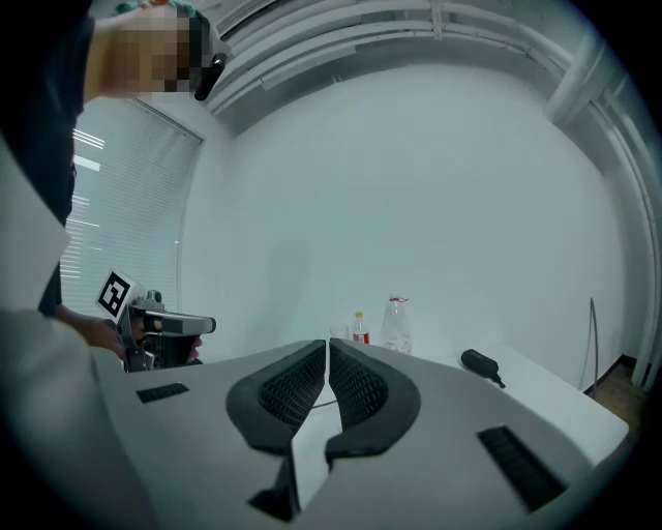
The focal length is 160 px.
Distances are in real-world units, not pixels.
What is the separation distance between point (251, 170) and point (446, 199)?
1.241 m

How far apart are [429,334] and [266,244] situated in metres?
0.918

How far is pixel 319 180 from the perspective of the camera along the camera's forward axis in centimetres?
77.6

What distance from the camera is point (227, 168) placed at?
113.8cm

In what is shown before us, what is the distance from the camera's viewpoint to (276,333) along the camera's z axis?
2.532 ft

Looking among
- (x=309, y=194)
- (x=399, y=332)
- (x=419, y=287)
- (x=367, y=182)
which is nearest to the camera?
(x=399, y=332)

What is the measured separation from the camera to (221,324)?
94.0 centimetres

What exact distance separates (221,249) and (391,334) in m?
1.182

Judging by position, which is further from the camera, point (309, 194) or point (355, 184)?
point (309, 194)

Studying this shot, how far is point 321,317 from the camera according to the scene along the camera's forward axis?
27.58 inches

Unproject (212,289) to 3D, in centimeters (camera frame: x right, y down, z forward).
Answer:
(-84.4, 19.2, 95.4)

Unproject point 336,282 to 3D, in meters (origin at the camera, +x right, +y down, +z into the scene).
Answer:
(0.026, 0.087, 0.693)

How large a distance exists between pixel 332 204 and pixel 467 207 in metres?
0.613

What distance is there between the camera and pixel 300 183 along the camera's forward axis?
81.6 cm

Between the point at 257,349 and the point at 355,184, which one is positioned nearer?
the point at 355,184

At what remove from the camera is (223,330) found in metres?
0.926

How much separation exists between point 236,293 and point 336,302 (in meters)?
0.669

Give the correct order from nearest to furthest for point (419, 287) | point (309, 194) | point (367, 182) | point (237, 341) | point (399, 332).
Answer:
point (399, 332) < point (419, 287) < point (367, 182) < point (309, 194) < point (237, 341)

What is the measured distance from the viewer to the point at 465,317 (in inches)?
19.31

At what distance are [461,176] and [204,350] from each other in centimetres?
174.8

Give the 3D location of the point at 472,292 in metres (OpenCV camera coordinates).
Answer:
(0.563, 0.119, 0.492)

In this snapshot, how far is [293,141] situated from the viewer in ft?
2.908

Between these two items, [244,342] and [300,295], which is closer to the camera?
[300,295]
